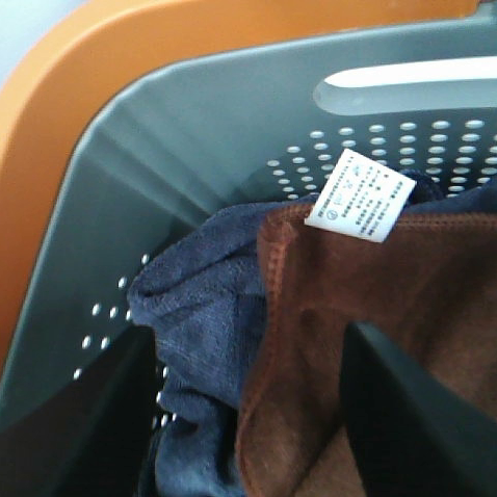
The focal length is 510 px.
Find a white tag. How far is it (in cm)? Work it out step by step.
Pixel: (358, 195)
Edges: (326, 184), (396, 221)
Size in pixels = sqrt((396 - 326)**2 + (221 - 184)**2) = 79 px
Physical size ~ 2.8 cm
Depth = focal length * physical size / size in pixels = 510 * 2.8 / 79 = 18.1 cm
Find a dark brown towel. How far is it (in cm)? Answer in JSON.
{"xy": [435, 301], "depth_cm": 17.8}
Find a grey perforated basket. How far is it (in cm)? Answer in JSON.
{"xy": [176, 134], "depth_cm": 16.7}
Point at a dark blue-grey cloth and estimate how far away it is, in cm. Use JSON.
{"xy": [198, 312], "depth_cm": 18.9}
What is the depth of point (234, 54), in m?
0.139
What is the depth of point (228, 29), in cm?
13.0
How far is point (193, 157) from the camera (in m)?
0.184
